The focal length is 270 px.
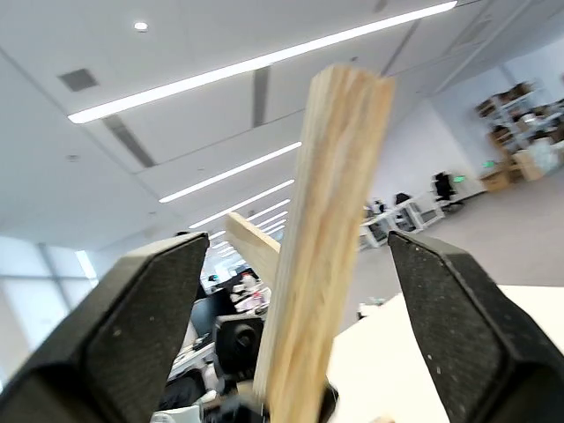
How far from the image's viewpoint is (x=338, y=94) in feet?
0.362

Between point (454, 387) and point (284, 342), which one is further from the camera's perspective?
point (284, 342)

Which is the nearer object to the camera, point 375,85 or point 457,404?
point 457,404

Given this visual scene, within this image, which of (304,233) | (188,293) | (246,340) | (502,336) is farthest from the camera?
(246,340)

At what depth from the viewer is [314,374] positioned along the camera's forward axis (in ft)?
0.417

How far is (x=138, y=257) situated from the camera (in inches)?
2.72

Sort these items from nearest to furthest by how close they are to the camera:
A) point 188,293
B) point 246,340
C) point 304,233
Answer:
point 188,293
point 304,233
point 246,340

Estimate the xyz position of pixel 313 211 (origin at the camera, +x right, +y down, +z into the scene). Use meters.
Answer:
(0.009, -0.006, 0.118)

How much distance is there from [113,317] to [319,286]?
3.22 inches

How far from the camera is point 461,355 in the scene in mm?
63

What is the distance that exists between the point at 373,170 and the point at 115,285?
104mm

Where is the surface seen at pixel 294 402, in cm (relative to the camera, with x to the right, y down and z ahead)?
(0.1, 8.4, 12.7)

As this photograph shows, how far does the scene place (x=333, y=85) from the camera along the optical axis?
109 millimetres

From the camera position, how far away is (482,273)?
6.3cm

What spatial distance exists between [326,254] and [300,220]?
0.019m

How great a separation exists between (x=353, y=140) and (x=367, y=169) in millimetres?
14

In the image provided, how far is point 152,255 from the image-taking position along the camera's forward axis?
2.75 inches

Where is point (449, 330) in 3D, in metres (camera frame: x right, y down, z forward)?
(0.038, 0.026, 0.066)

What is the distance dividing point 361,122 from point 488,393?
0.099 meters

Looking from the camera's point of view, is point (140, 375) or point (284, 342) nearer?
point (140, 375)

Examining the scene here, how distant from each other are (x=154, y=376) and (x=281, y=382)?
7.3cm

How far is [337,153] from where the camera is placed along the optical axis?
0.114 m

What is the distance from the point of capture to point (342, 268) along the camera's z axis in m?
0.120
